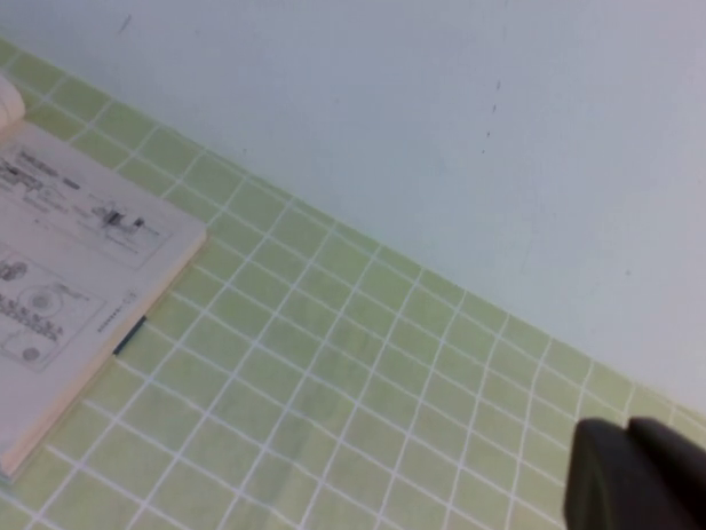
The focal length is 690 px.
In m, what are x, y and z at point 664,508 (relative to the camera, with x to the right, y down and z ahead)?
(0.039, 0.030, 0.086)

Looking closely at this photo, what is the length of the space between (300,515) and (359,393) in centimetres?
11.9

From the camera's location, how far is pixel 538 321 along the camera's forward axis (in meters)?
0.678

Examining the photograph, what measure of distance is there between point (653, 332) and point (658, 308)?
3.1cm

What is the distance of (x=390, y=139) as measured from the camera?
59.8 cm

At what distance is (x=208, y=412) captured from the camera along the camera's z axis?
0.487 m

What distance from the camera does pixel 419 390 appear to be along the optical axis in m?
0.579

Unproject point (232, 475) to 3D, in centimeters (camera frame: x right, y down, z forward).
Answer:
(-8.0, 14.1, 46.2)

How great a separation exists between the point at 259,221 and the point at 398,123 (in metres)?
0.154

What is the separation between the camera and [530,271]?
2.113ft

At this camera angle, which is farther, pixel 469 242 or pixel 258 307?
pixel 469 242

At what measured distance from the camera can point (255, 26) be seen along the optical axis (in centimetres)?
56.8

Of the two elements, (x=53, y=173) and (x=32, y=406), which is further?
(x=53, y=173)

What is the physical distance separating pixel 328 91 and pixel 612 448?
20.31 inches

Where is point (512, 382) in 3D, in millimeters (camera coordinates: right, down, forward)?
(144, 107, 629)

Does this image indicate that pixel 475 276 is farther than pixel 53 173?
Yes

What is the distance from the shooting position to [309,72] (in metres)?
0.580

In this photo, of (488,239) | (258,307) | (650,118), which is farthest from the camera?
(488,239)

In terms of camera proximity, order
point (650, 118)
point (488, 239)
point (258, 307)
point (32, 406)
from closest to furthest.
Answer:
point (32, 406), point (650, 118), point (258, 307), point (488, 239)

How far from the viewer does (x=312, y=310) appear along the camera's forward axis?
58.9 centimetres

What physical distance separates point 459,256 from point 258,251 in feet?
0.629

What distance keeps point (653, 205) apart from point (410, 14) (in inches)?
9.53

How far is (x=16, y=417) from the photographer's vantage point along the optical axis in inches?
16.30
